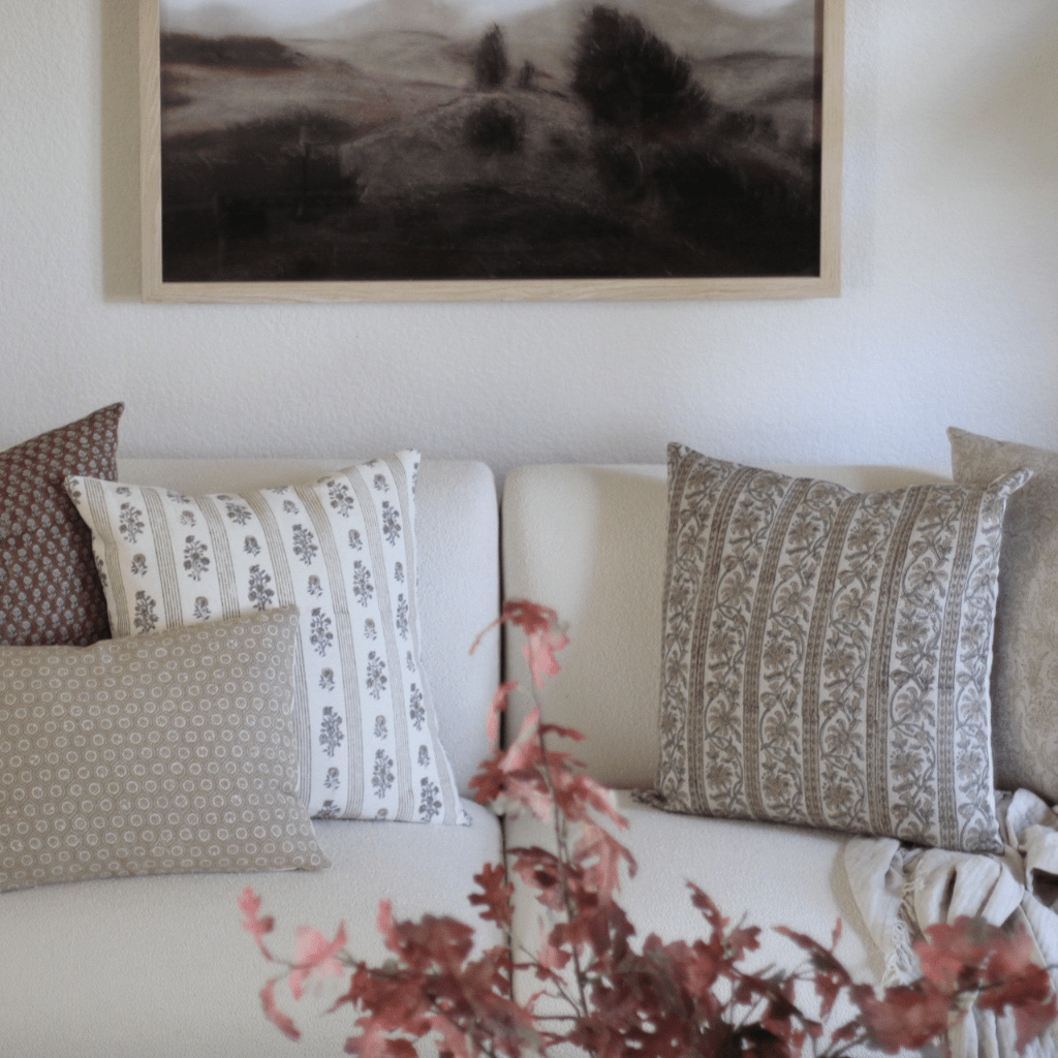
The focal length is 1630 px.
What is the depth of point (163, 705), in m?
2.03
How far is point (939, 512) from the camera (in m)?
2.16
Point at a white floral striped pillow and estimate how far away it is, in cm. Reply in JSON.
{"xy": [334, 601], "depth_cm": 220.5}
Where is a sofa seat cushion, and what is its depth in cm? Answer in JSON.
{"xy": [733, 882], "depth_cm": 202.9}
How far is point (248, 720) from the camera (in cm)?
204.8
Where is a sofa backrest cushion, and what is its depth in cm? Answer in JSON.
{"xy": [611, 595], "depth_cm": 239.6}
